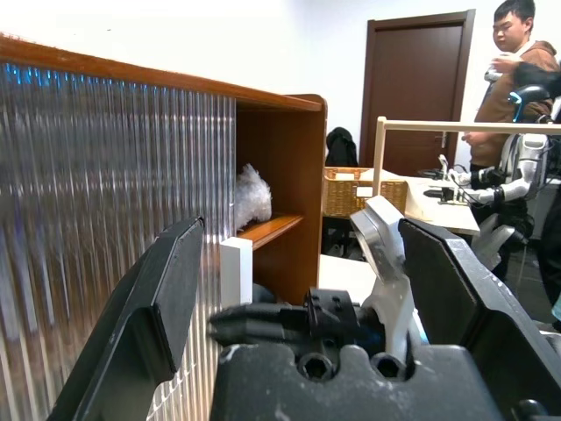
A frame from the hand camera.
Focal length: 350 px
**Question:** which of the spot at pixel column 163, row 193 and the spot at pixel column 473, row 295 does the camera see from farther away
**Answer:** The spot at pixel column 163, row 193.

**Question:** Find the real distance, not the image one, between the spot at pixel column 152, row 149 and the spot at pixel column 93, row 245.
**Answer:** Approx. 7.8 cm.

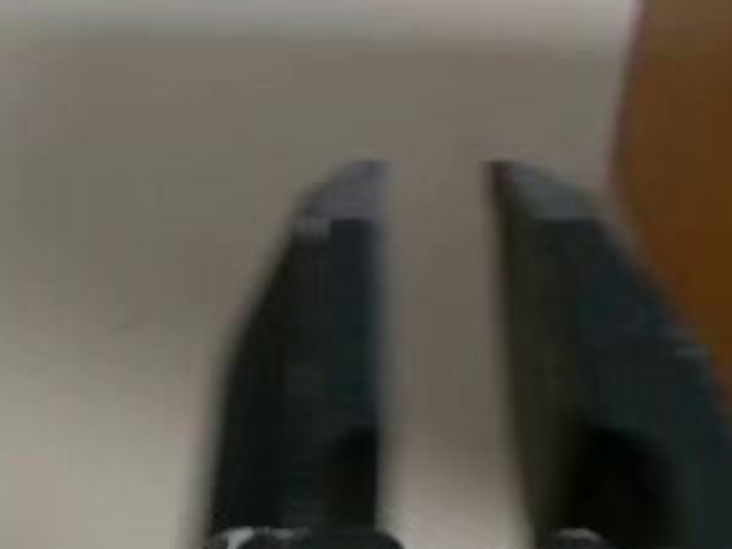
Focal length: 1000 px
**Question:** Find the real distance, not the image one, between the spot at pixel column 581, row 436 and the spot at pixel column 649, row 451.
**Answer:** Approx. 0.5 cm.

